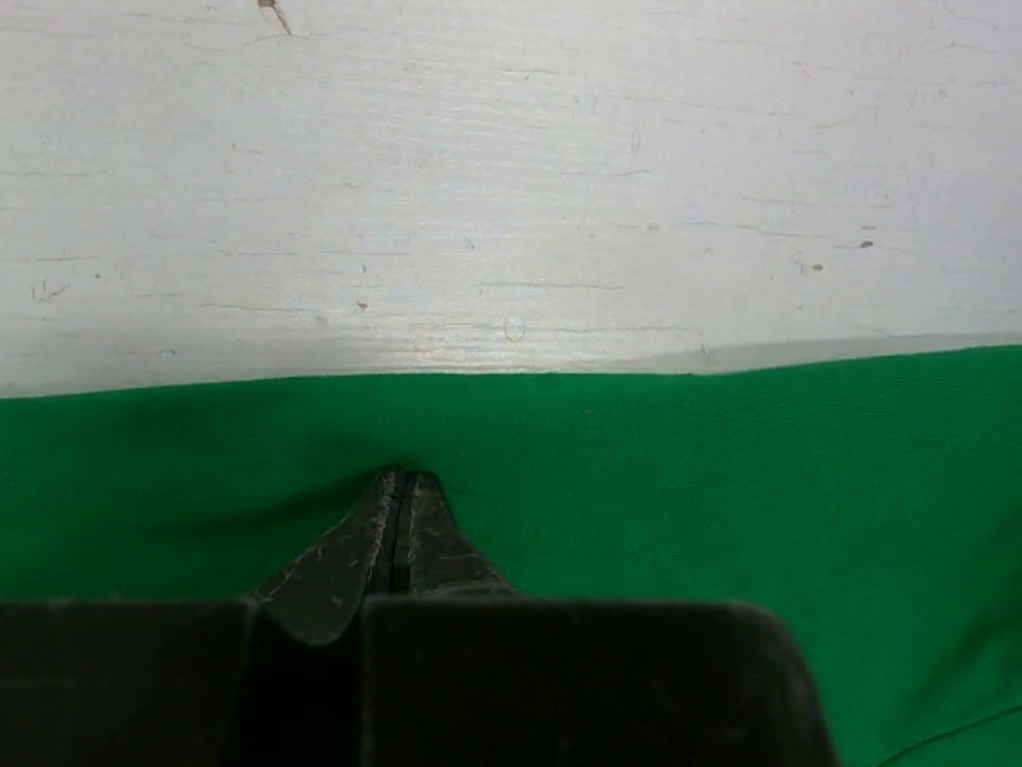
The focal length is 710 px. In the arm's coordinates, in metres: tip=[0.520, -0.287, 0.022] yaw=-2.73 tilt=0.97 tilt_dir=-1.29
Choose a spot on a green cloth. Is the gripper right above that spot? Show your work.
Green cloth: pixel (845, 496)
Spot straight below the gripper: (406, 488)
Offset right in the image: about 0.103 m
Offset up in the image: about -0.002 m
Image right, in the arm's axes = (cos(yaw), sin(yaw)) = (cos(-2.73), sin(-2.73)) = (-0.916, -0.400)
Image up, in the arm's axes = (-sin(yaw), cos(yaw)) = (0.400, -0.916)
Move = offset right * image right + offset up * image up = 0.103 * (-0.916, -0.400) + (-0.002) * (0.400, -0.916) = (-0.095, -0.039) m
Goal = tip + move = (0.520, -0.287) + (-0.095, -0.039) = (0.425, -0.326) m
Distance to move = sqrt((-0.095)^2 + (-0.039)^2) = 0.103 m
Lined up (within 0.02 m)? 0.103 >= 0.02, so no
